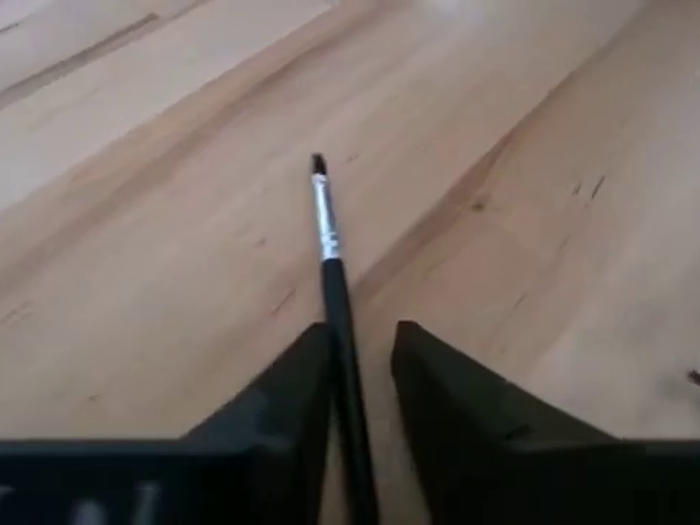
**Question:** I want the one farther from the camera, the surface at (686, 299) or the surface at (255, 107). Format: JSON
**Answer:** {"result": "surface at (255, 107)"}

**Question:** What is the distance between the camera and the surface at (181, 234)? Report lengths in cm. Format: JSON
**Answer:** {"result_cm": 11.2}

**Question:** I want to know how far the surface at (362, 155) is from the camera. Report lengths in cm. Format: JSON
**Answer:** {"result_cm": 12.5}

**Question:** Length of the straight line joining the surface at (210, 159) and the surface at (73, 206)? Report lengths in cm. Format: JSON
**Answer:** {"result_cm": 3.8}

